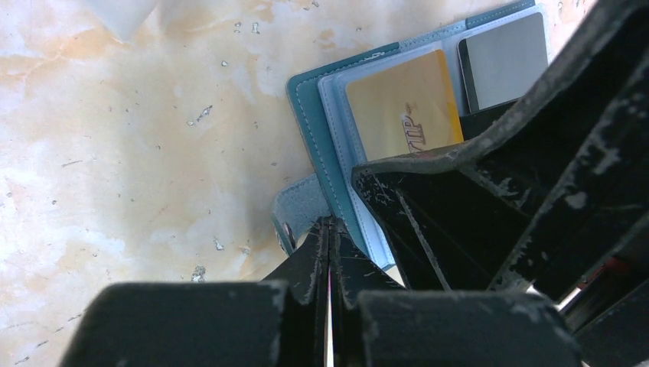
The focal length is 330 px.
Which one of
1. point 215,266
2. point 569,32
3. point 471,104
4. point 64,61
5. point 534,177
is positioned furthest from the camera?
point 569,32

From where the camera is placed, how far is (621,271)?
0.226ft

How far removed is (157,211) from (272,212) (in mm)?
44

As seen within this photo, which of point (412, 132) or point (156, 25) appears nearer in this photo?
point (156, 25)

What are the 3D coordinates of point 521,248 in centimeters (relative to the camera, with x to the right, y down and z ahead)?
(3.5, 1.2, 6.0)

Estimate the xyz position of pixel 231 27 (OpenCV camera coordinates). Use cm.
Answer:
(-3.8, -6.0, 12.5)

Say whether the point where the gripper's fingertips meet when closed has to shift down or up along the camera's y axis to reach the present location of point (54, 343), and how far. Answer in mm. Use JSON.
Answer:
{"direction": "down", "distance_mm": 37}

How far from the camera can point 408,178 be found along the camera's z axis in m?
0.104

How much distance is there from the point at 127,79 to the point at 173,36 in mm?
22

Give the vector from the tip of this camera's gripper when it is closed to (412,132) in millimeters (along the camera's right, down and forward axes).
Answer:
(38, -43, 5)

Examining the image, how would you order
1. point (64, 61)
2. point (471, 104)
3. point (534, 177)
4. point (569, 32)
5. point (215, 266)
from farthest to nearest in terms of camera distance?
1. point (569, 32)
2. point (471, 104)
3. point (215, 266)
4. point (64, 61)
5. point (534, 177)

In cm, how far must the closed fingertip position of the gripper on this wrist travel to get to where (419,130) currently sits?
6.1

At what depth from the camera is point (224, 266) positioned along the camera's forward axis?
0.449 ft

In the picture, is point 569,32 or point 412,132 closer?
point 412,132

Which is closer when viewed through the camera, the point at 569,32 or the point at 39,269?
the point at 39,269

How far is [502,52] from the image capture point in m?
0.175

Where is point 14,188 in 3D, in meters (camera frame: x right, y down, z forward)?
(-0.101, 0.002, 0.105)

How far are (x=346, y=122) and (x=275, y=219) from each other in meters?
0.052

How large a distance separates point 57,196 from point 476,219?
0.431ft

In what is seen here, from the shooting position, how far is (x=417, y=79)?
153mm

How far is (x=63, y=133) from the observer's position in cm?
10.8

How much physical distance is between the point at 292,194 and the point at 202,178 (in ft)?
0.122

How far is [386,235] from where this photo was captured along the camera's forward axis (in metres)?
0.126

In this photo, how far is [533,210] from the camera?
6.2 centimetres

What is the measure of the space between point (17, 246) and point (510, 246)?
147 mm

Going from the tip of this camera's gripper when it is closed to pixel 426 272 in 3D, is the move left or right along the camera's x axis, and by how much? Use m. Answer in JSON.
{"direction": "right", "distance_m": 0.032}

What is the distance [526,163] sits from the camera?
60mm
